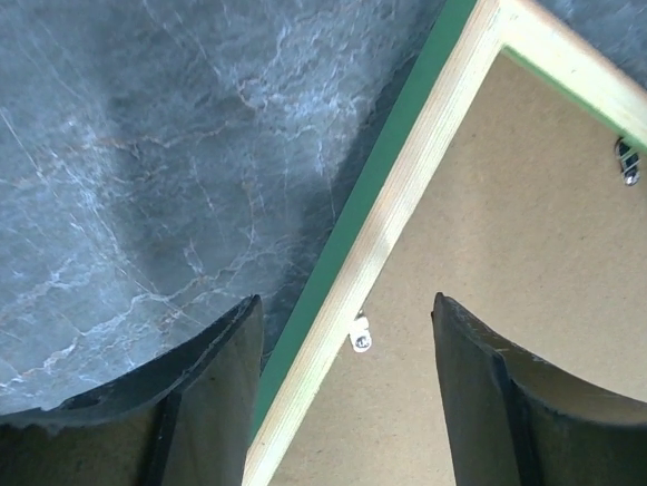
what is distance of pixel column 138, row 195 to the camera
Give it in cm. 15.5
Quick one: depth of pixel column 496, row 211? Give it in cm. 18.2
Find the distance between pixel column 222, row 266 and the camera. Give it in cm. 17.2
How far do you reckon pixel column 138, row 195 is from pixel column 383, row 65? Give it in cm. 8.9
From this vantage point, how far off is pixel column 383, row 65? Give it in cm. 15.9
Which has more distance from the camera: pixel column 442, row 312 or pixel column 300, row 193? pixel column 300, row 193
